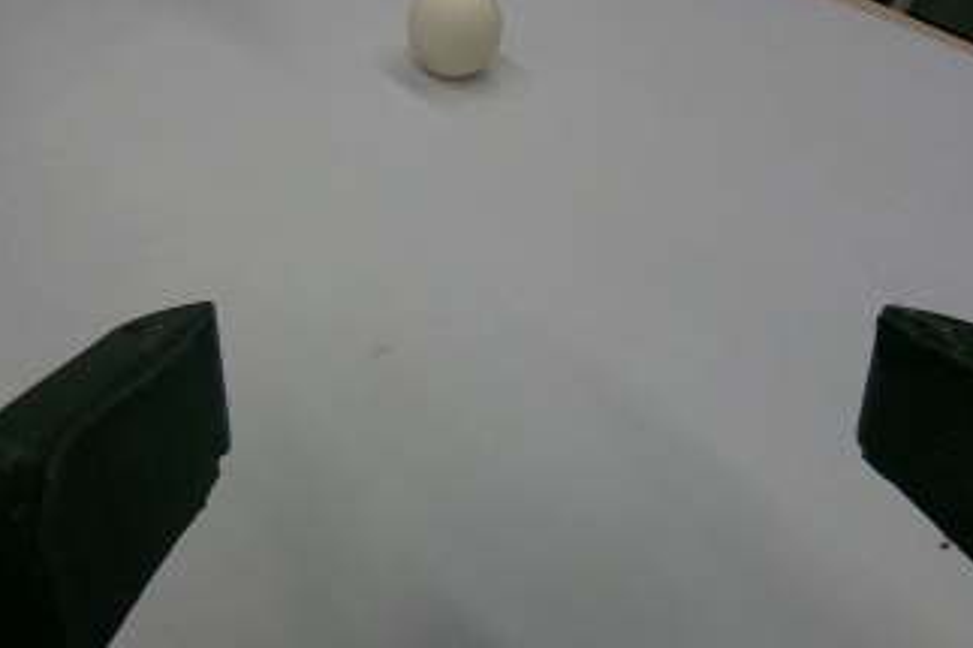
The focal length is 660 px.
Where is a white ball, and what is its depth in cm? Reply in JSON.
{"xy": [453, 16], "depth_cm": 25.9}
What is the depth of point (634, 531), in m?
0.160
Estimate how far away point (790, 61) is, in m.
0.337
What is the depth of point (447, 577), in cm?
14.7
